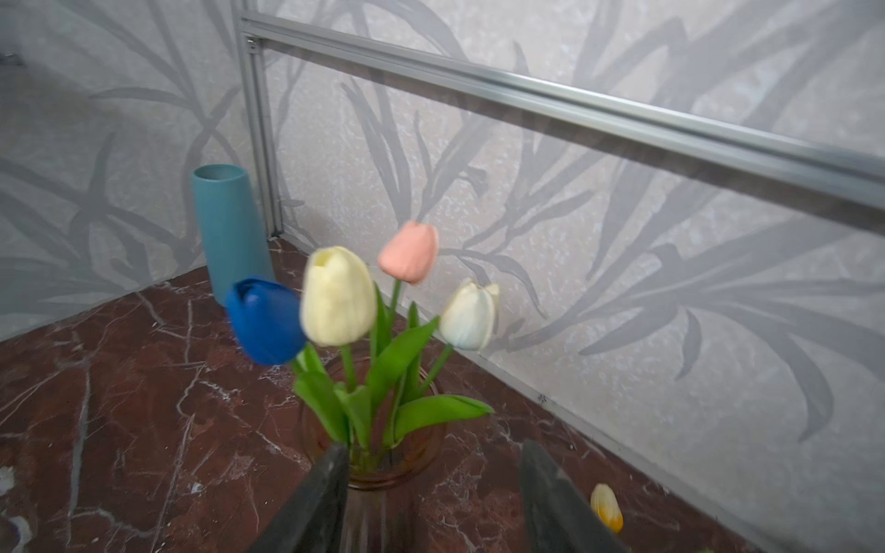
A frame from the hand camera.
### Compared with the tulips @ (x=337, y=297), does the vase @ (x=378, y=497) need the focus ring turned more toward minimum focus?
No

### Suppose both were swapped for identical balls at the same spots. Which ball would appear tinier, the vase @ (x=378, y=497) or the tulips @ (x=337, y=297)?
The vase

### From the camera's view, if a tape measure were pulled out from the tulips @ (x=337, y=297) to reach the gripper, which way would it extend, right or left?
Right

